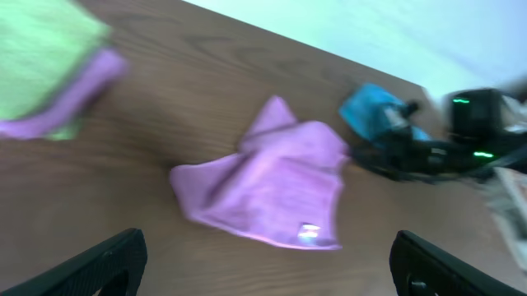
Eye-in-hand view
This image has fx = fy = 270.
Which way should I jog the tool to line it up with the green cloth at 52,35, left or right? left
How far in the gripper's pointing direction does the purple cloth at 260,193 lie beyond the fingertips in cm? Round it. 25
